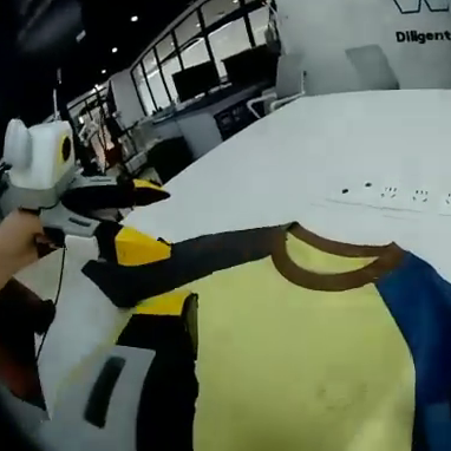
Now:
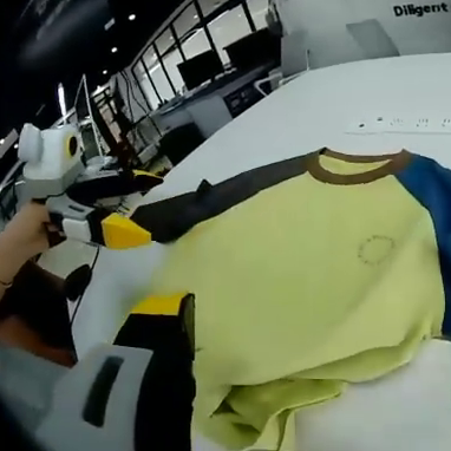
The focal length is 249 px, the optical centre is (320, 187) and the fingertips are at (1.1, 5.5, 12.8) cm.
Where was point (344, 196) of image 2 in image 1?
[309, 305]
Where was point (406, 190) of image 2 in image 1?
[389, 313]
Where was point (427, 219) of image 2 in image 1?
[409, 365]
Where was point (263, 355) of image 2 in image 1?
out of view
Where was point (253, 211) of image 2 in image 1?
[205, 301]
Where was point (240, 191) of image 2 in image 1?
[195, 266]
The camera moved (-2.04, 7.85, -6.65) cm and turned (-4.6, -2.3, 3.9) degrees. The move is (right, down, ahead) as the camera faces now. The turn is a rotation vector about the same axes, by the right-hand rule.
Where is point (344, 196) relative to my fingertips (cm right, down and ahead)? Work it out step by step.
In image 1: (309, 305)
Lens distortion: too large to triangulate
Depth by eye ≈ 27.4 cm
Right of the camera = (x - centre x) × depth / focal length = (344 - 320) × 27.4 / 249 = 2.6 cm
Down from the camera = (y - centre y) × depth / focal length = (196 - 187) × 27.4 / 249 = 1.0 cm
From the fingertips = (right, down, depth) - fingertips = (2.6, 1.0, 27.4) - (1.1, 5.5, 12.8) = (1.5, -4.5, 14.6) cm
Between the fingers? no
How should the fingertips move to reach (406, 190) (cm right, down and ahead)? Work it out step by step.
In image 1: (389, 313)
Lens distortion: too large to triangulate
Depth by eye ≈ 24.9 cm
Right of the camera ≈ 8.9 cm
Down from the camera ≈ 0.4 cm
From the fingertips = (right, down, depth) - fingertips = (8.9, 0.4, 24.9) - (1.1, 5.5, 12.8) = (7.8, -5.1, 12.1) cm
Between the fingers? no
